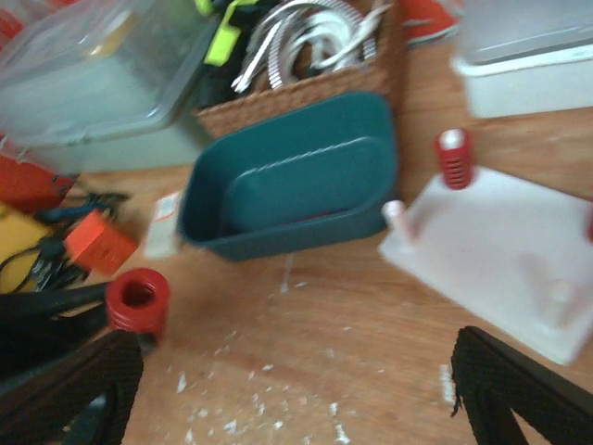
If you measured straight from pixel (x=249, y=405) to pixel (x=116, y=410) with a ruler, what would you get?
A. 44 cm B. 27 cm
B.
What's the depth of pixel (x=223, y=362) in this frame?
A. 20 cm B. 64 cm C. 112 cm D. 36 cm
D.
Give me the range from the camera to pixel (x=65, y=89).
A. 99 cm B. 48 cm
B.
Where along the depth axis is pixel (x=396, y=158), counting from the camera?
A. 67 cm B. 46 cm C. 22 cm D. 32 cm
D.
If I drew a straight line from pixel (x=396, y=158) to pixel (x=328, y=200), how long would it be?
A. 48 cm B. 11 cm C. 22 cm D. 5 cm
B.
Compared to pixel (x=116, y=410), how much farther from the lens is pixel (x=249, y=405)?
A. 138 cm B. 24 cm C. 43 cm D. 77 cm
B.
How far is pixel (x=447, y=359) to pixel (x=65, y=89)?
A. 55 cm B. 31 cm
A.
What's the depth of pixel (x=328, y=200) in this frame?
A. 41 cm B. 19 cm
A.
